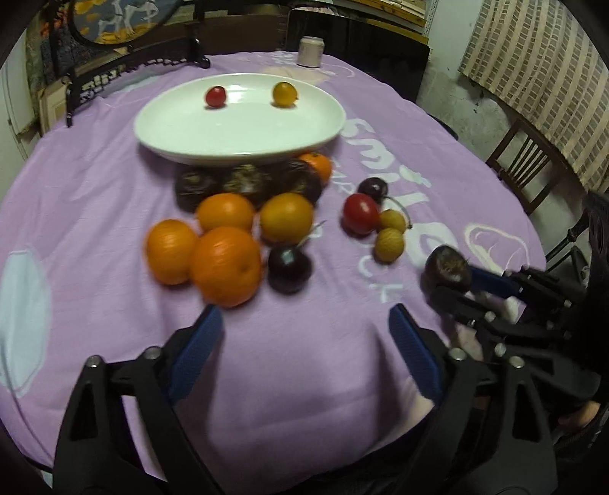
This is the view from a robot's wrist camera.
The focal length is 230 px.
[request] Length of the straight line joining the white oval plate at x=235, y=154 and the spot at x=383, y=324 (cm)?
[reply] My estimate is 16.2 cm.
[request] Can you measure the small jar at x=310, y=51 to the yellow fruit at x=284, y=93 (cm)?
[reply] About 34.9 cm.
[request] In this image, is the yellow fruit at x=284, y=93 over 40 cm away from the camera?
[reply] no
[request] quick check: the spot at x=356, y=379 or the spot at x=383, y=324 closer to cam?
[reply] That's the spot at x=356, y=379.
